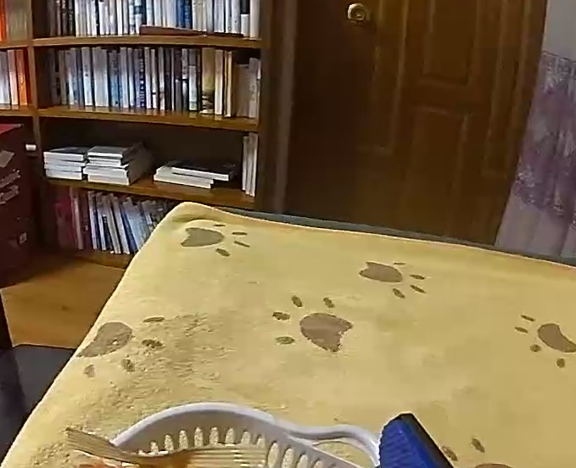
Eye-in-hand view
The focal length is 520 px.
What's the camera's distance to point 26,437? 0.250 metres
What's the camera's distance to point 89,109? 1.667 metres
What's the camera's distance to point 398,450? 0.104 metres
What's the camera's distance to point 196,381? 0.318 metres
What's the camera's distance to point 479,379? 0.366 metres
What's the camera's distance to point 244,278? 0.428 metres
